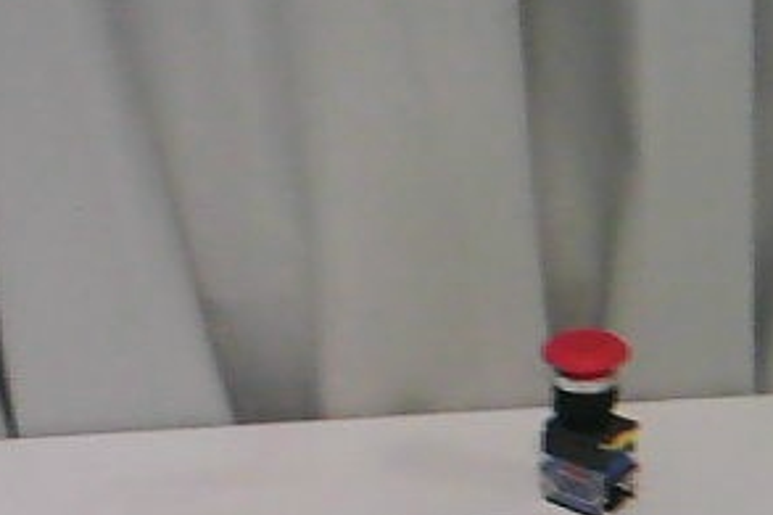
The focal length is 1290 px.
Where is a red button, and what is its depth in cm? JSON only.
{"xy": [581, 352], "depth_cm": 56.1}
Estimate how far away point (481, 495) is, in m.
0.598
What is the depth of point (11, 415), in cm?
68.1
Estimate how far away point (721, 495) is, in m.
0.587
